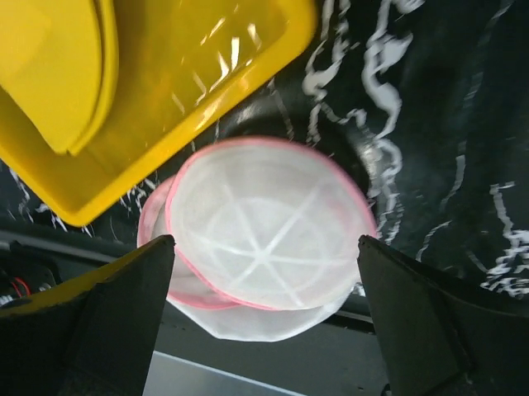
How long is a straight line from the fingertips to the yellow tray seen at x=195, y=57? Give it in millimetres.
=> About 158mm from the yellow tray seen at x=195, y=57.
